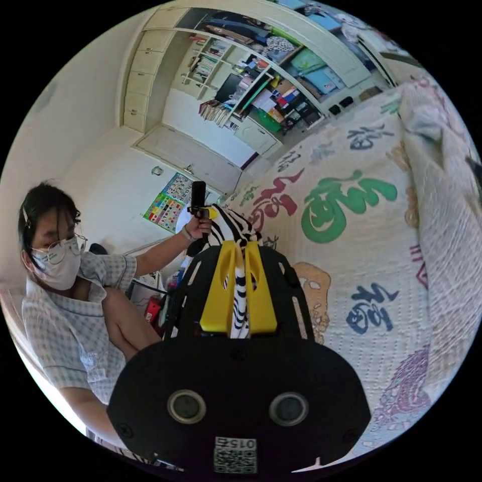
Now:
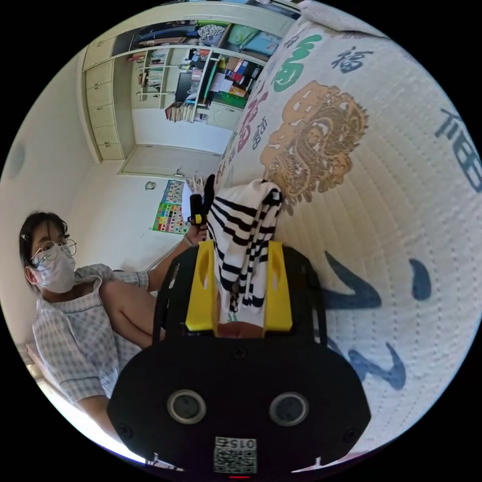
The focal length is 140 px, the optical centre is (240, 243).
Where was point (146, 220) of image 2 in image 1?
[140, 204]
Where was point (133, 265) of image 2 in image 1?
[113, 244]
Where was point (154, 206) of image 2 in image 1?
[153, 193]
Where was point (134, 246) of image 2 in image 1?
[121, 226]
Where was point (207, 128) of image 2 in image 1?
[233, 138]
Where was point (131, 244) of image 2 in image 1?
[118, 223]
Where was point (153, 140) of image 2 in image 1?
[178, 125]
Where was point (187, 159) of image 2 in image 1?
[201, 158]
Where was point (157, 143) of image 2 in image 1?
[180, 130]
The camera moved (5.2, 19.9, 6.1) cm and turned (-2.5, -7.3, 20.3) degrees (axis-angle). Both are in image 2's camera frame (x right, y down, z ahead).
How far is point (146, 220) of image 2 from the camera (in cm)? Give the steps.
Match in image 1: (140, 204)
Lens distortion: too large to triangulate
Estimated depth ≈ 176.1 cm
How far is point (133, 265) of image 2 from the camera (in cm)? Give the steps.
Match in image 1: (113, 244)
Lens distortion: too large to triangulate
Estimated depth ≈ 153.1 cm
